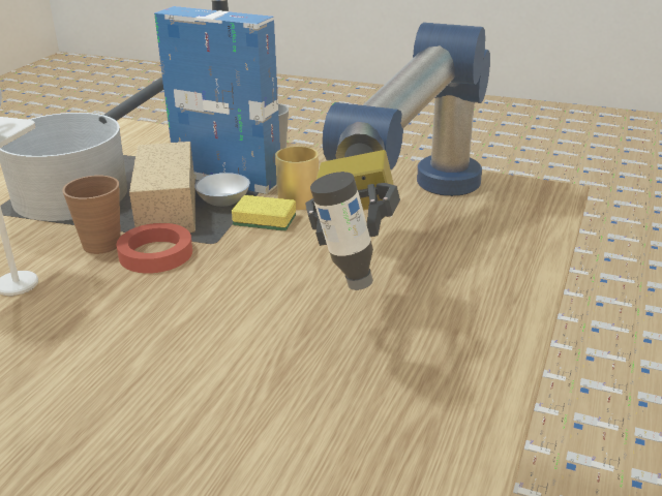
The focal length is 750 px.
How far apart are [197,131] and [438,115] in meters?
0.41

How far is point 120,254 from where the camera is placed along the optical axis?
42.84 inches

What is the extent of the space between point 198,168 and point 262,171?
5.34 inches

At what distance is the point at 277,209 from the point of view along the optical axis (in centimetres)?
119.1

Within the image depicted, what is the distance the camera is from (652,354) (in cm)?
235.5

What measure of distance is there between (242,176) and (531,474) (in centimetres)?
116.4

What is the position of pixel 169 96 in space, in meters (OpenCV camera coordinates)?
(-0.280, -0.262, 1.295)

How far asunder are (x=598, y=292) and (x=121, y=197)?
6.257 ft

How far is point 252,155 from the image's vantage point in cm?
127.4

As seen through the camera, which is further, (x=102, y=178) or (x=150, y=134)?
(x=150, y=134)

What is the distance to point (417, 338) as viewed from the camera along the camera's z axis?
94.1cm

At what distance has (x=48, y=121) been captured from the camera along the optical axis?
4.358ft

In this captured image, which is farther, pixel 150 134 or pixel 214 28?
pixel 150 134

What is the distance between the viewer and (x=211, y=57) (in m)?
1.22

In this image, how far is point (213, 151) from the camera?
51.50 inches

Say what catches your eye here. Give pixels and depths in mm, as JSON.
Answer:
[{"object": "bottle", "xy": [344, 226], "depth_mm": 798}, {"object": "box", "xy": [163, 185], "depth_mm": 1152}]

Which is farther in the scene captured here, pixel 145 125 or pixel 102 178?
pixel 145 125

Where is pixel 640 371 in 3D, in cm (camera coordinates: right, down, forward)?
(93.7, 37.4, 228.6)
